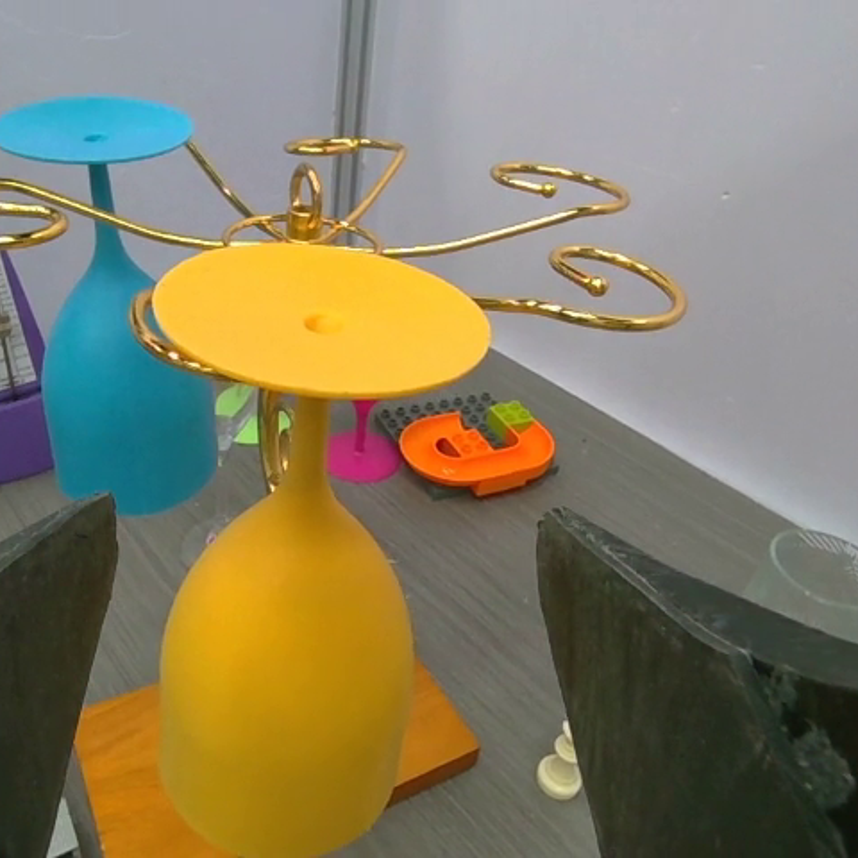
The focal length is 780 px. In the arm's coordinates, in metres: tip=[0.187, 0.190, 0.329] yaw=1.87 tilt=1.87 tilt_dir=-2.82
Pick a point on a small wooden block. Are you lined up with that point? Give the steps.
Small wooden block: pixel (438, 746)
Where the gripper would land, going straight down: below the picture
Offset right in the picture ≈ 0.078 m
Offset up in the picture ≈ 0.159 m
Picture right, in the arm's axes = (cos(yaw), sin(yaw)) = (cos(1.87), sin(1.87)) = (-0.295, 0.956)
Picture up, in the arm's axes = (-sin(yaw), cos(yaw)) = (-0.956, -0.295)
Move = offset right × picture right + offset up × picture up = 0.078 × (-0.295, 0.956) + 0.159 × (-0.956, -0.295) = (-0.175, 0.028) m
Goal = tip + move = (0.187, 0.190) + (-0.175, 0.028) = (0.012, 0.218) m
Distance to move = √((-0.175)² + 0.028²) = 0.177 m
Lined up (within 0.02 m)? 0.177 ≥ 0.02, so no
